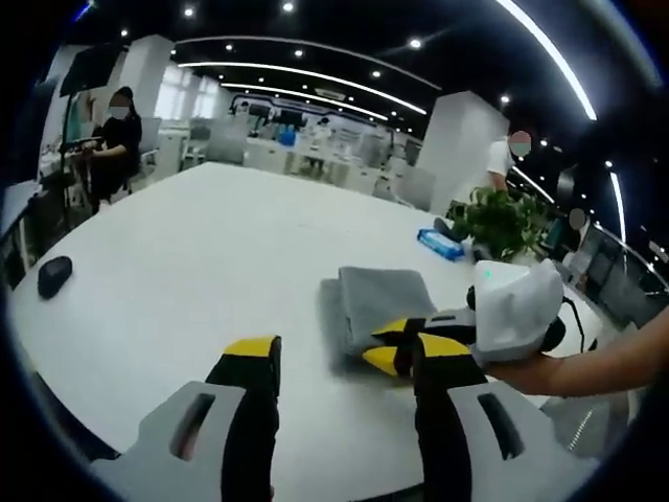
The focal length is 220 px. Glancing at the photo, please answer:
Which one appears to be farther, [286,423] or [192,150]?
[192,150]

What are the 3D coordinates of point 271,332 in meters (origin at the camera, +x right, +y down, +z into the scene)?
(-0.090, 0.113, 0.249)

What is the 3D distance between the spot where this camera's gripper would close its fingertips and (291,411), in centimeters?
13.1

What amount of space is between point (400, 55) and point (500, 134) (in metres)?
2.121

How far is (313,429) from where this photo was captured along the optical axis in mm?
151

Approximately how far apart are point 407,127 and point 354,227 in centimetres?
564.3

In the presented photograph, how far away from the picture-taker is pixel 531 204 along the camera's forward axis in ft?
1.905

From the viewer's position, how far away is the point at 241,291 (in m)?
0.295

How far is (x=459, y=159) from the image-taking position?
2809 millimetres

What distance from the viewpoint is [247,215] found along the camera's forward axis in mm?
526

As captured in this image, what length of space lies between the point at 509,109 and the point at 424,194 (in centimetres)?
266.3

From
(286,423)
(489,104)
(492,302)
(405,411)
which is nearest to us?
(492,302)

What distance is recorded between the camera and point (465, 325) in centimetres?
18.4

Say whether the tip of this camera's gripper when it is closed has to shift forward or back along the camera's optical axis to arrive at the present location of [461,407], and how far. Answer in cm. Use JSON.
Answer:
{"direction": "back", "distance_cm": 7.6}

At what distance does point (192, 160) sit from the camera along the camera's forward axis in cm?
183.7

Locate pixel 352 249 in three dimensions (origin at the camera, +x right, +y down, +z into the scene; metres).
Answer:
(0.021, 0.020, 0.533)

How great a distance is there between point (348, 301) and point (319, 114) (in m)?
5.867

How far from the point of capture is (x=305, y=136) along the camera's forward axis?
2964 mm

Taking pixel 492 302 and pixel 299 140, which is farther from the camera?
pixel 299 140

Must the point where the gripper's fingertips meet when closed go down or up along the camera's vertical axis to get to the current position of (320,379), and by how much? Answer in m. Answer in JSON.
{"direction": "down", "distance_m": 0.101}

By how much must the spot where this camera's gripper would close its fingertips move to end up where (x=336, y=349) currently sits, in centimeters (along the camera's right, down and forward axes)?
(-0.7, 8.6, 13.0)

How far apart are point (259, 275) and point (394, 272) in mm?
224

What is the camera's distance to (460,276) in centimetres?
57.4

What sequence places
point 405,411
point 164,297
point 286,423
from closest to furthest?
point 286,423
point 405,411
point 164,297

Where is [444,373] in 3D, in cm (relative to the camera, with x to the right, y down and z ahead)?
(4.0, 5.3, 7.0)

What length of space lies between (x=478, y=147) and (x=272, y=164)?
3.035 meters
